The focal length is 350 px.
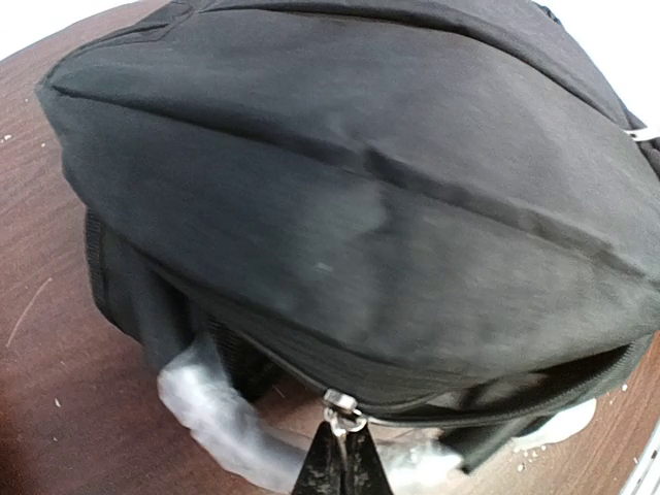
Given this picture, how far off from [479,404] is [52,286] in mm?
234

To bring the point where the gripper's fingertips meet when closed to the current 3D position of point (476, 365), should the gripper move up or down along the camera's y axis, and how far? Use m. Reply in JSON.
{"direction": "up", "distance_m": 0.027}

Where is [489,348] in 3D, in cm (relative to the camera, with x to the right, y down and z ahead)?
(3.7, 2.2, 7.9)

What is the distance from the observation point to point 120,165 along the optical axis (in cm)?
9.1

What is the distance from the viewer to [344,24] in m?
0.131

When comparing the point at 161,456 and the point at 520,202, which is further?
the point at 161,456

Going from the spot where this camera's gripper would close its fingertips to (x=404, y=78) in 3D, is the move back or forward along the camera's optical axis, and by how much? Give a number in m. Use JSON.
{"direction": "forward", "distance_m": 0.024}

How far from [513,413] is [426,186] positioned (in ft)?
0.237

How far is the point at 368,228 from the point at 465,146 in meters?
0.046

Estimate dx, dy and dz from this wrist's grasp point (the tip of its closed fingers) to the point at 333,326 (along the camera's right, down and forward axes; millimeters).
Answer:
(-2, -37, -14)

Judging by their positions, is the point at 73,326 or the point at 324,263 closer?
the point at 324,263

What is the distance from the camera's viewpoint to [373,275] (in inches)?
3.27

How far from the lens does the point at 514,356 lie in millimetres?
80

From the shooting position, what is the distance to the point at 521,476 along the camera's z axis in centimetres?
17.2

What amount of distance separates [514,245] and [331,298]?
5.4 cm

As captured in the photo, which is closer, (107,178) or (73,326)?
(107,178)

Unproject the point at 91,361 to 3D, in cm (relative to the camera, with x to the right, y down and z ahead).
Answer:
(-13.9, 5.8, 15.6)

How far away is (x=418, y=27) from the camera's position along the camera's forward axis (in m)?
0.137

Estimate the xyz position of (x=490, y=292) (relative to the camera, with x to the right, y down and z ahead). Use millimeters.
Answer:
(39, 9, 83)

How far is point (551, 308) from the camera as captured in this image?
0.086 metres

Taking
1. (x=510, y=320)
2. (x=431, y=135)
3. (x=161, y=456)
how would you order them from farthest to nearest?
(x=161, y=456)
(x=431, y=135)
(x=510, y=320)

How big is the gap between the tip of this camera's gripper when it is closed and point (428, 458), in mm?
30

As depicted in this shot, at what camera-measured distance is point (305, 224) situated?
0.086 m

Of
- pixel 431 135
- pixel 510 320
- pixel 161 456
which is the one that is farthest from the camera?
pixel 161 456

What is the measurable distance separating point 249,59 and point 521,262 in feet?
0.388

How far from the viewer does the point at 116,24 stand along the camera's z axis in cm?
27.6

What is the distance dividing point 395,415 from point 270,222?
0.059m
